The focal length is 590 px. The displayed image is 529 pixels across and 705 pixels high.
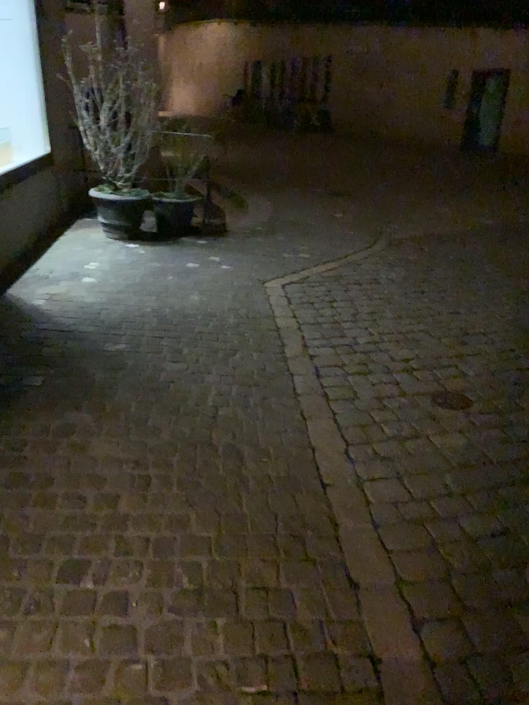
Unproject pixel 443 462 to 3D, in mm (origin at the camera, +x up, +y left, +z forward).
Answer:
(-479, -732, 2379)

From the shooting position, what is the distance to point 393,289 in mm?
4559

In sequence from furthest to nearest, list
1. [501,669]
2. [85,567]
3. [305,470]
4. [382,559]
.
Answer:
[305,470] > [382,559] > [85,567] > [501,669]

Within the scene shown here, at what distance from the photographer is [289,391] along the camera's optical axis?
290cm

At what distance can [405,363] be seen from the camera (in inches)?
129

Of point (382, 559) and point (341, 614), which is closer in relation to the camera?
point (341, 614)

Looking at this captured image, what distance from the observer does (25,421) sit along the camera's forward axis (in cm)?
241

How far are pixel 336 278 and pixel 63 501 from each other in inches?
129

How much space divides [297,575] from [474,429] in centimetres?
124

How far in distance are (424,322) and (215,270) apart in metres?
1.79

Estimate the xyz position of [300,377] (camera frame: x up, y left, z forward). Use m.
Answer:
(-0.17, -0.19, 3.06)

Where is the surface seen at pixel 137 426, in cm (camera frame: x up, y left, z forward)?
(-35, 53, 246)

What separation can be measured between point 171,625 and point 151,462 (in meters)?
0.75

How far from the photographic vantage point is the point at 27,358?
2.96 metres

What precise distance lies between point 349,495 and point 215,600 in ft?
2.27

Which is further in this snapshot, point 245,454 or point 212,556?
point 245,454

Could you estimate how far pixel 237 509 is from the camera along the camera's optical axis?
2037 mm

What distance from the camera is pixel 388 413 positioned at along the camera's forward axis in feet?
9.02

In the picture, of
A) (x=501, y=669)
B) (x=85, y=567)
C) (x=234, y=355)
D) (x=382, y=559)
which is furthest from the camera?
(x=234, y=355)

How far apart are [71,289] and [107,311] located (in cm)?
51

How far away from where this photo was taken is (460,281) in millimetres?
4801

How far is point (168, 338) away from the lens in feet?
11.0

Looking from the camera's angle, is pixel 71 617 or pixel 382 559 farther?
pixel 382 559
